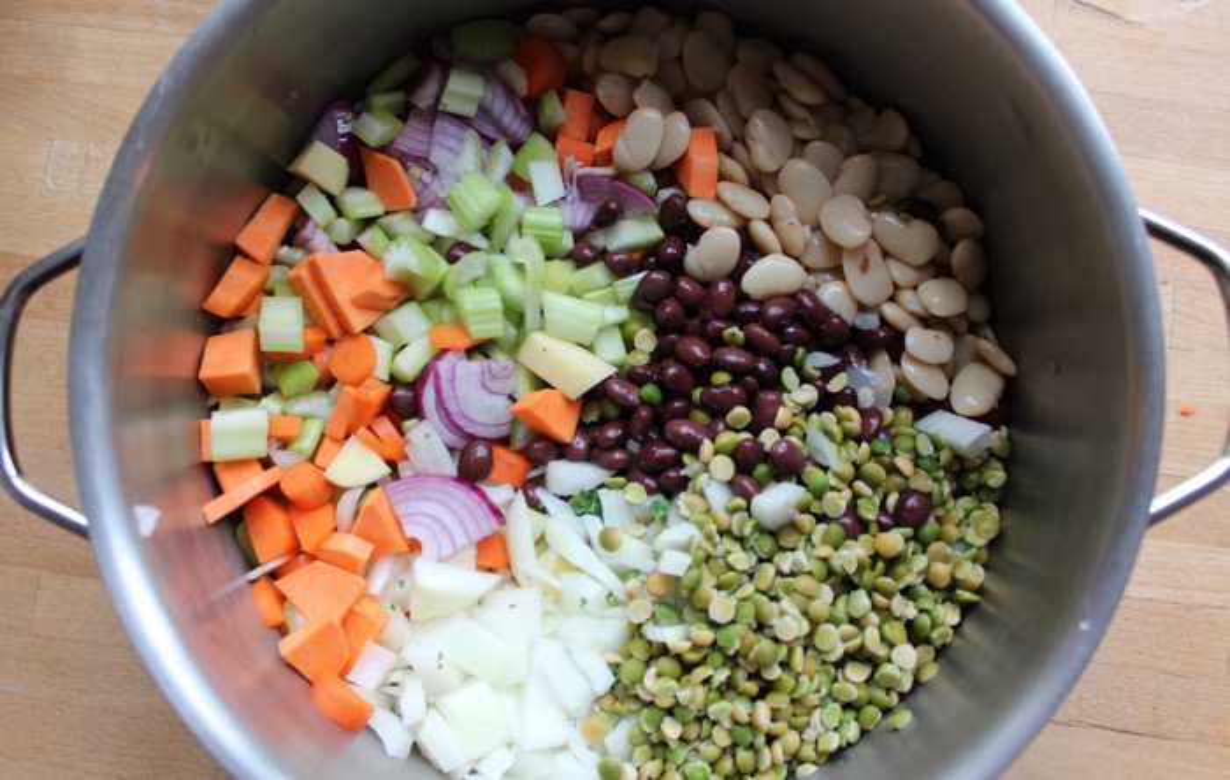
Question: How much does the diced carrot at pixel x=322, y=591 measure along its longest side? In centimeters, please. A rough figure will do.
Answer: 3 centimeters

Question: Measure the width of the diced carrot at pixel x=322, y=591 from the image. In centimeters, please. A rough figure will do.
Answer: 2 centimeters

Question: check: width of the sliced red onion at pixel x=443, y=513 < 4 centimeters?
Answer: Yes

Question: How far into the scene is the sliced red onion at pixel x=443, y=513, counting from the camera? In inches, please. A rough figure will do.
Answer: 22 inches

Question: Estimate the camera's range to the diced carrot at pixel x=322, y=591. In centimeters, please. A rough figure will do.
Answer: 56 centimeters

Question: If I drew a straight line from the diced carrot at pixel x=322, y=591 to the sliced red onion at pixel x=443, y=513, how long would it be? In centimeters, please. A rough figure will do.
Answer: 5 centimeters

